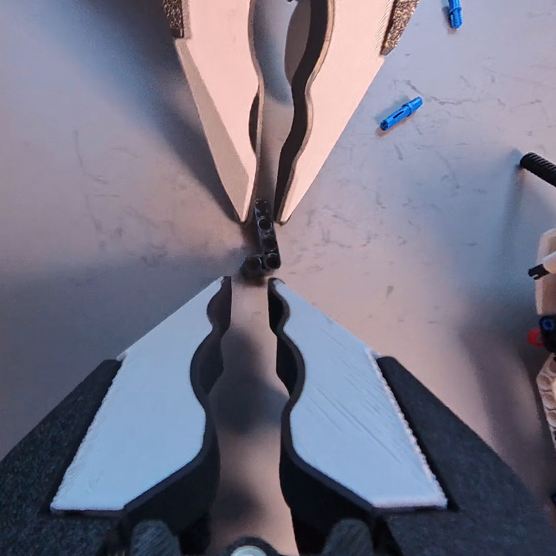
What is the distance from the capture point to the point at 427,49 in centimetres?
21.5

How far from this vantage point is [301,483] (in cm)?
6.8

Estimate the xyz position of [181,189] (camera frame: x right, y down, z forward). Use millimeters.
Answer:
(-41, -35, 162)

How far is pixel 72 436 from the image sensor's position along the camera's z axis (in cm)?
6.9

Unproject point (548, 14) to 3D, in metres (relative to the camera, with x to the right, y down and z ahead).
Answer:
(0.148, -0.142, 0.243)

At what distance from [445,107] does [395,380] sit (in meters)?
0.169

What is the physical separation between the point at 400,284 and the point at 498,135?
99mm

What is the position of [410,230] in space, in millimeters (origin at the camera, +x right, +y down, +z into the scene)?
(59, -19, 183)

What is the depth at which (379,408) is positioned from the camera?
8.1cm

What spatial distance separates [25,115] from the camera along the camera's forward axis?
15.5cm

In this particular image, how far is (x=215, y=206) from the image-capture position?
16.4cm

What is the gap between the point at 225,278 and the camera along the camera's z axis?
0.143 meters

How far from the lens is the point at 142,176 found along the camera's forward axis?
0.160 metres

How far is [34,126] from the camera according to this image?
155 millimetres

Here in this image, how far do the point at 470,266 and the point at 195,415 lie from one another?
0.507ft
